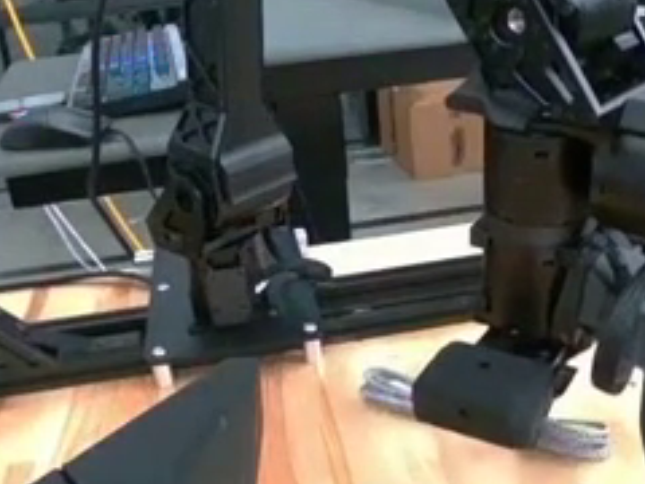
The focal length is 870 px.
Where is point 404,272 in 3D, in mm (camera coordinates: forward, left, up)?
(705, -68, -25)

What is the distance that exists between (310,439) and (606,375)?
19.3cm

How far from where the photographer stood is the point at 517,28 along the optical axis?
0.401m

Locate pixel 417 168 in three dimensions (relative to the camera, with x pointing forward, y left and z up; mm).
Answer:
(3295, -370, 282)

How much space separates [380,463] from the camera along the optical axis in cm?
50.9

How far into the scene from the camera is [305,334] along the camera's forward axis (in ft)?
2.038

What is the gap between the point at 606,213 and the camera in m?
0.413

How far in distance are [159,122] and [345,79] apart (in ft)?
0.726

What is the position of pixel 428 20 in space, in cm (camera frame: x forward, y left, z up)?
(109.2, -13.7, 28.2)

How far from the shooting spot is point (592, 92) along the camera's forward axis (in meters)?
0.393

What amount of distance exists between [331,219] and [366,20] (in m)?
0.272

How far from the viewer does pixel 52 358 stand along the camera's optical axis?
0.622 m

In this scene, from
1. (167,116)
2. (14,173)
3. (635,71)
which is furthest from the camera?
(167,116)

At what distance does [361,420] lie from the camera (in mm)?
550

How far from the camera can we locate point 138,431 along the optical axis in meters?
0.083

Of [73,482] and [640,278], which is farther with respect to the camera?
[640,278]

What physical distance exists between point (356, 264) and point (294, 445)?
0.247 meters

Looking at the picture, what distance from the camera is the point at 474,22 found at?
0.417 metres

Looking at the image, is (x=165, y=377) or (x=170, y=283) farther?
(x=170, y=283)

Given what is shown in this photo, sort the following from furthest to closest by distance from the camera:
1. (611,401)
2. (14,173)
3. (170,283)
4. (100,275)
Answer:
(14,173) > (100,275) > (170,283) > (611,401)

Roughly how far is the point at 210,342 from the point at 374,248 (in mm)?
213

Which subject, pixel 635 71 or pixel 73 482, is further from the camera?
pixel 635 71

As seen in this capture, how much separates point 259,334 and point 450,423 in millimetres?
208
